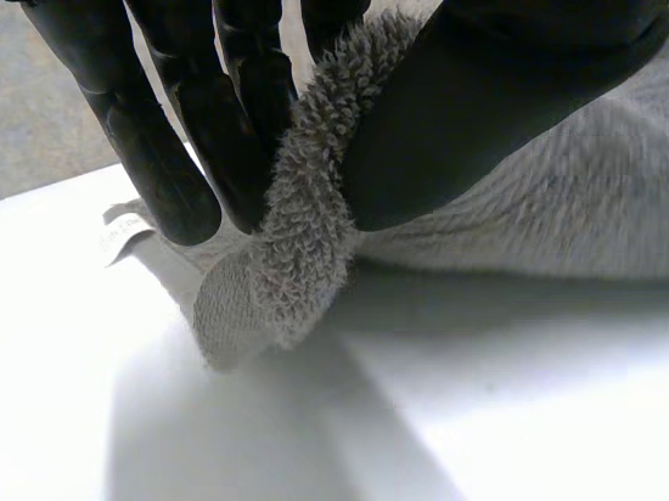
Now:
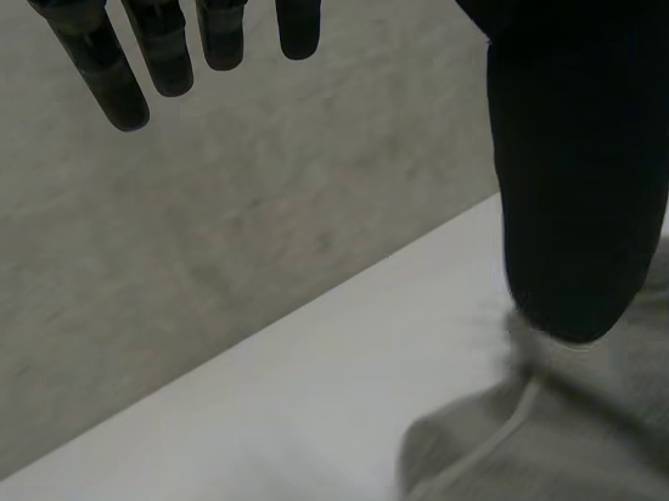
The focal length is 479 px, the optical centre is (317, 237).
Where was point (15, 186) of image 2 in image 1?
out of view
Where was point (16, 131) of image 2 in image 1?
out of view
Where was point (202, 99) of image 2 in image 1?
out of view
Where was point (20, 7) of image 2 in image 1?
out of view
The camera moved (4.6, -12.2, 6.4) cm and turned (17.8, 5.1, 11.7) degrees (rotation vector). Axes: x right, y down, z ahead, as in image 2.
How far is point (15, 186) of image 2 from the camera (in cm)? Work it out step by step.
Match in image 1: out of view, so can't triangulate
Depth by eye ≈ 54.3 cm
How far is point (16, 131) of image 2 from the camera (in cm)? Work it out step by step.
Match in image 1: out of view, so can't triangulate
Depth by eye ≈ 54.3 cm
